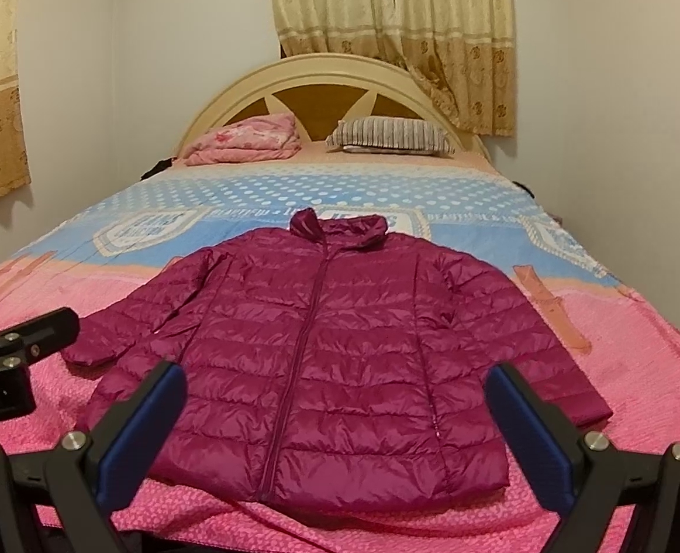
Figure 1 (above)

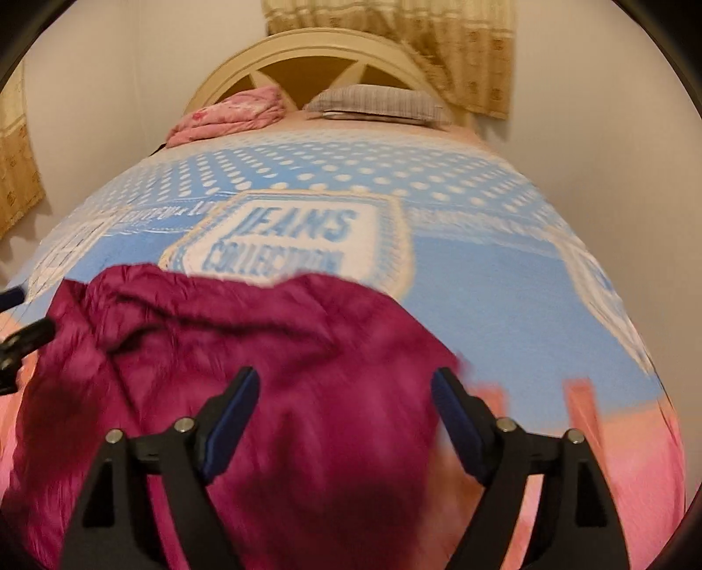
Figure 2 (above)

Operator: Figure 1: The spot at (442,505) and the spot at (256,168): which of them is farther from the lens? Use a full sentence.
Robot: Ranking the spot at (442,505) and the spot at (256,168) by depth, the farther comes out as the spot at (256,168).
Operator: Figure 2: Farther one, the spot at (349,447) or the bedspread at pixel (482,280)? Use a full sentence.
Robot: Comparing the bedspread at pixel (482,280) and the spot at (349,447), the more distant object is the bedspread at pixel (482,280).
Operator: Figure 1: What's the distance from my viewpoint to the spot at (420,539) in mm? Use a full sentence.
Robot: From the lens, the spot at (420,539) is about 251 mm away.
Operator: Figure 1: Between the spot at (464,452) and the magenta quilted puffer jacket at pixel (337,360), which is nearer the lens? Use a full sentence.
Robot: The nearer to the camera, of the magenta quilted puffer jacket at pixel (337,360) and the spot at (464,452), is the spot at (464,452).
